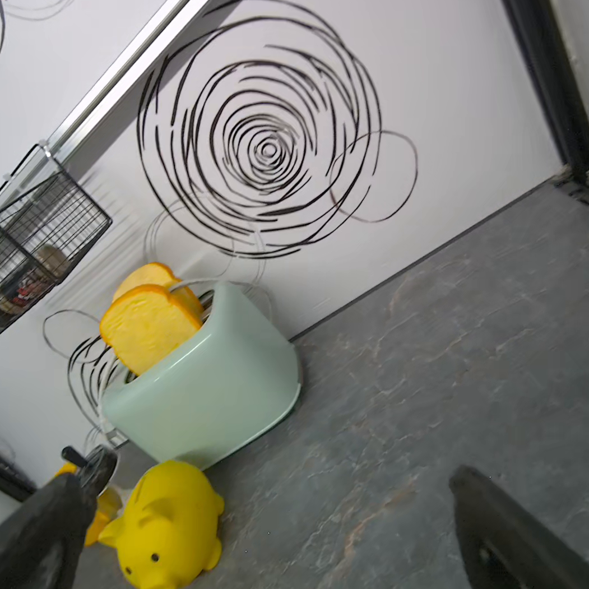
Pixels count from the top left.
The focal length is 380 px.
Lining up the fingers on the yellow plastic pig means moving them 4.0 inches left and 11.4 inches down.
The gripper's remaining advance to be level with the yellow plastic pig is 6.3 inches.
